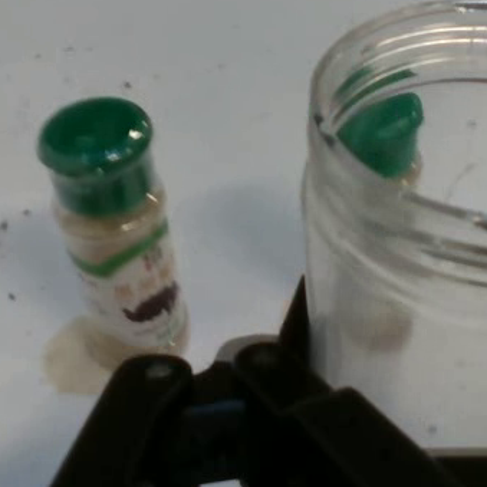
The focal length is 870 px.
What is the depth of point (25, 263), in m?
0.373
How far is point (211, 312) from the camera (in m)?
0.347
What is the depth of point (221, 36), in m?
0.499
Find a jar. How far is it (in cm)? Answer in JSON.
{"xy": [96, 141], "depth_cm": 26.8}
